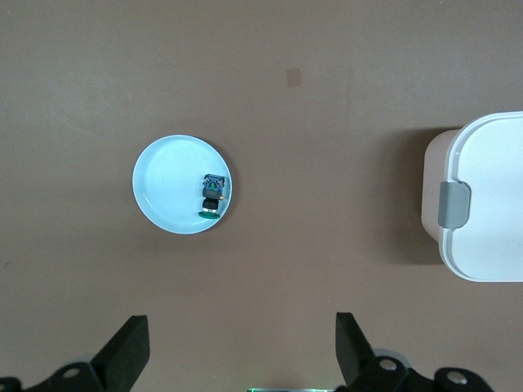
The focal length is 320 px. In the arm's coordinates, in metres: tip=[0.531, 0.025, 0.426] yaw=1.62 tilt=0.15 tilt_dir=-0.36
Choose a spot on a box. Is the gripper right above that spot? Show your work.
Box: at (491, 196)
Going straight down, the gripper lands at: (272, 179)
Gap right in the picture ≈ 0.309 m
Gap up in the picture ≈ -0.004 m
Picture right, in the arm's axes = (cos(yaw), sin(yaw)) = (cos(1.62), sin(1.62)) = (-0.049, 0.999)
Picture up, in the arm's axes = (-sin(yaw), cos(yaw)) = (-0.999, -0.049)
Move = gap right × picture right + gap up × picture up = 0.309 × (-0.049, 0.999) + (-0.004) × (-0.999, -0.049) = (-0.011, 0.309) m
Goal = tip + move = (0.531, 0.025) + (-0.011, 0.309) = (0.520, 0.334) m
Length of the move = √((-0.011)² + 0.309²) = 0.309 m
Lined up (within 0.02 m)? 0.309 ≥ 0.02, so no
